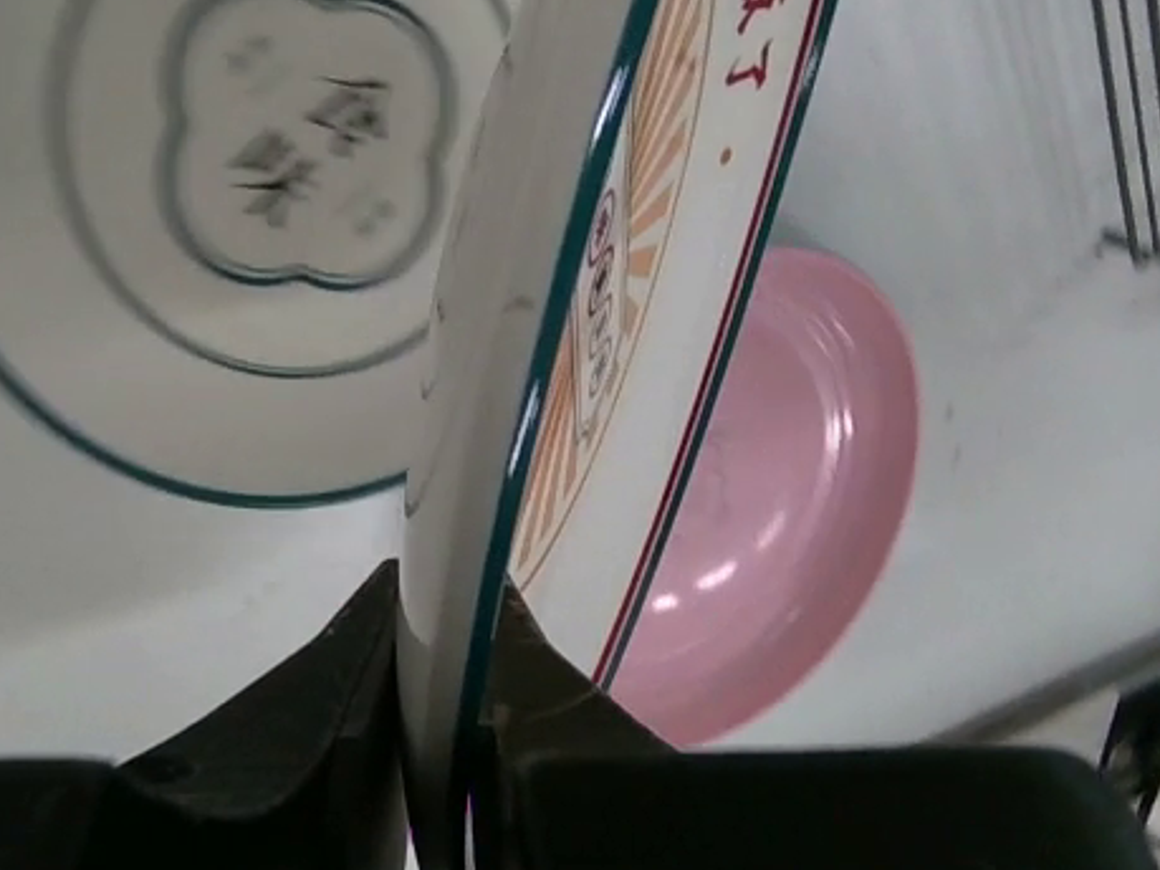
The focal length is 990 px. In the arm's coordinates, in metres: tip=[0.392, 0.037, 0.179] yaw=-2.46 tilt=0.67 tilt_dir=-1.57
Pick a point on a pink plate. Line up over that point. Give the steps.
Pink plate: at (792, 509)
Going straight down, the gripper lands at: (204, 345)
Error right in the picture ≈ 0.233 m
Error up in the picture ≈ -0.099 m
Picture right, in the arm's axes = (cos(yaw), sin(yaw)) = (cos(-2.46), sin(-2.46)) = (-0.777, -0.630)
Picture up, in the arm's axes = (-sin(yaw), cos(yaw)) = (0.630, -0.777)
Move = error right × picture right + error up × picture up = 0.233 × (-0.777, -0.630) + (-0.099) × (0.630, -0.777) = (-0.243, -0.070) m
Target = tip + move = (0.392, 0.037) + (-0.243, -0.070) = (0.149, -0.033) m
Distance to move = √((-0.243)² + (-0.070)²) = 0.253 m
Lined up to begin with (within 0.02 m)? 0.253 ≥ 0.02, so no
